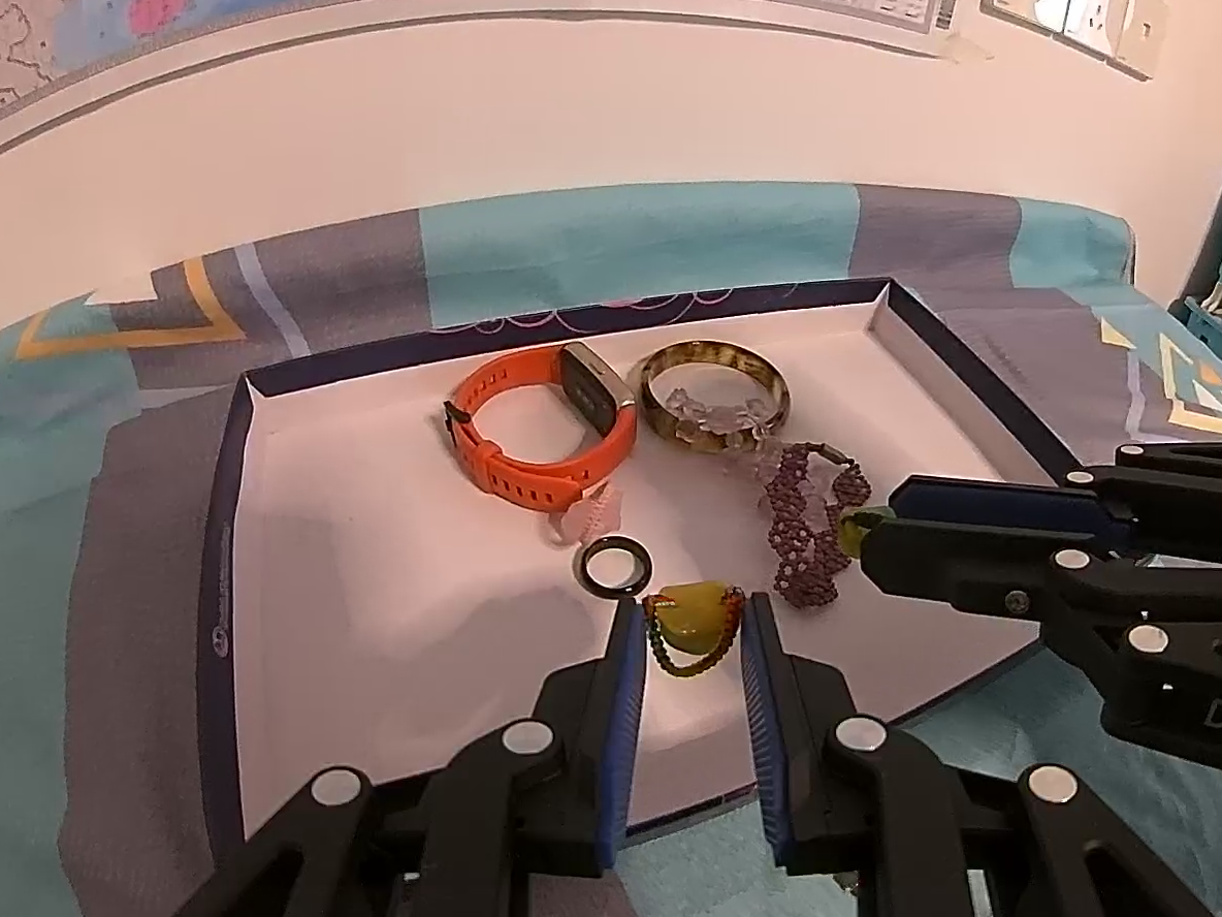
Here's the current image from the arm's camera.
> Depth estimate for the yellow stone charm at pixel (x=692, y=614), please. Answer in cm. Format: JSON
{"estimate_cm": 12.3}
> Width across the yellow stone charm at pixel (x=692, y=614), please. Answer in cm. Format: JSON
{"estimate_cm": 1.4}
